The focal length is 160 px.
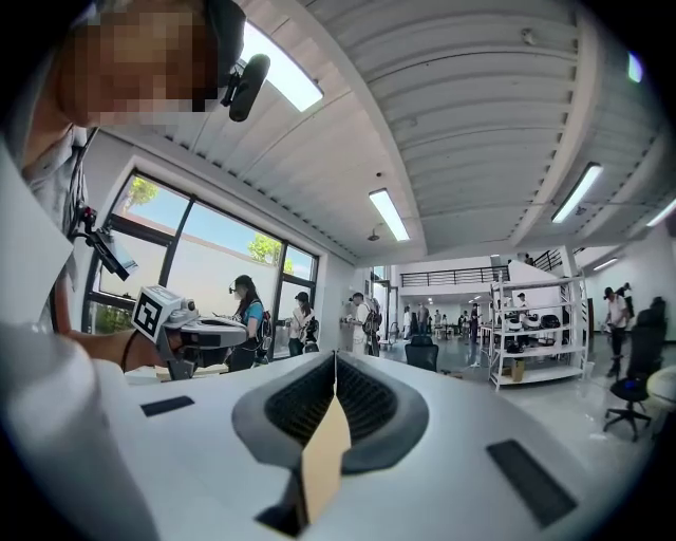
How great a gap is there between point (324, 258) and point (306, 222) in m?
0.907

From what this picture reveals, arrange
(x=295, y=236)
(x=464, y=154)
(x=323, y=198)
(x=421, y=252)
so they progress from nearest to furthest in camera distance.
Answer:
(x=464, y=154)
(x=323, y=198)
(x=295, y=236)
(x=421, y=252)

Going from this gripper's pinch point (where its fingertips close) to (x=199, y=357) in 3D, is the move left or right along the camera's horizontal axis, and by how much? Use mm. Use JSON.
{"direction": "left", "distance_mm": 234}

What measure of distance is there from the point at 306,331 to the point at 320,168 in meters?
2.243

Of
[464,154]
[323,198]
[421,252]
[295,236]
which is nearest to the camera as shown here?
[464,154]

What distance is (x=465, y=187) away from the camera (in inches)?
61.41

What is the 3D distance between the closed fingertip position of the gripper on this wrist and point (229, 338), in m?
0.204

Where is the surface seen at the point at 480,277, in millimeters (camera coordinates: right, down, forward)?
(4227, 126, 3793)

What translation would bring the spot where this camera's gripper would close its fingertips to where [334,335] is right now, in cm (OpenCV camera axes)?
(-3.7, 112.4, 279.4)

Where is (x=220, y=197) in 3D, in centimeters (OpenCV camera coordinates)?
(-149.0, -97.5, 167.3)

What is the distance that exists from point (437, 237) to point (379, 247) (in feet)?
4.183

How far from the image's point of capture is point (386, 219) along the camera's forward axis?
76.08 inches

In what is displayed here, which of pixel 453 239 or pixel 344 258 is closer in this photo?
pixel 453 239

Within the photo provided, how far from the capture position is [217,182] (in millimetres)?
1557

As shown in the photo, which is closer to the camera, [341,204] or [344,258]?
[341,204]

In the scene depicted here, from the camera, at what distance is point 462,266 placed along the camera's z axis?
4.118 meters

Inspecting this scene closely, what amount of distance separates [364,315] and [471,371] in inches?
96.67

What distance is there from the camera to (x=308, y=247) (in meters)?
3.163

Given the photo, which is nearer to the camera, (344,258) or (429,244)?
(429,244)

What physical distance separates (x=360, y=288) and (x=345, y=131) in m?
3.752

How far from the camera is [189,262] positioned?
5.409 feet

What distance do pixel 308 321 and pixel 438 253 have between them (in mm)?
3030

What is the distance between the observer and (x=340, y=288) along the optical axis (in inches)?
118.82

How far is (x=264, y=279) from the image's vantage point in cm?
257.0

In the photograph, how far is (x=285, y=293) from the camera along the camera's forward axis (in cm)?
284.4

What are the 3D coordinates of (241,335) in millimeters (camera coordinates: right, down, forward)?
(-154, 101, 228)

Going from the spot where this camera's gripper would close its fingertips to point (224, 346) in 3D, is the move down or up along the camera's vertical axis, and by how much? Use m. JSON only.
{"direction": "down", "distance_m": 0.063}
